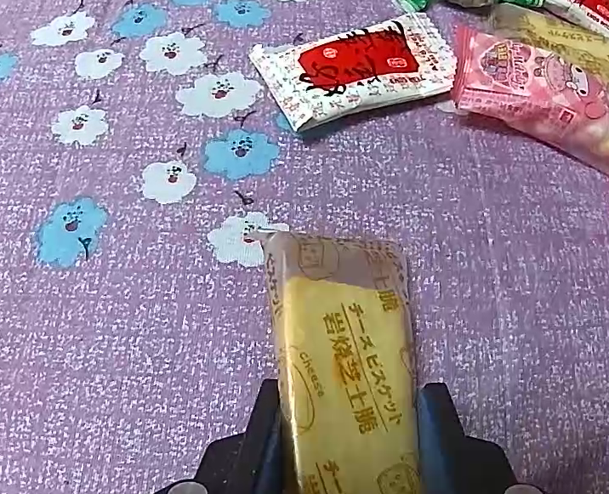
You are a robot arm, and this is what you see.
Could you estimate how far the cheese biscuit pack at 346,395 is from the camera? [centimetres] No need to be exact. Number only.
11
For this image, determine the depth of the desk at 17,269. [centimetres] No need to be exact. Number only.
14
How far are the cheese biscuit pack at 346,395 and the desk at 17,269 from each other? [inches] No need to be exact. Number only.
4
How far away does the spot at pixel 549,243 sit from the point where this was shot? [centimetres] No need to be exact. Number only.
15
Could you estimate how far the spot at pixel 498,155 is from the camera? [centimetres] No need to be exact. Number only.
17
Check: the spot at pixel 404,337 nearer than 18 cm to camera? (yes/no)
yes
